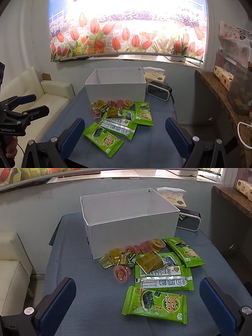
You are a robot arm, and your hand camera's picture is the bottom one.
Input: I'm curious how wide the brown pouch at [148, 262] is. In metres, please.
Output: roughly 0.063 metres
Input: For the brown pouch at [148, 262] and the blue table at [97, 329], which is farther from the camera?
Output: the brown pouch
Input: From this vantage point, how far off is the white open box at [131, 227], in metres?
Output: roughly 0.418 metres
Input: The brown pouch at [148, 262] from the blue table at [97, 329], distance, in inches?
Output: roughly 8.3 inches
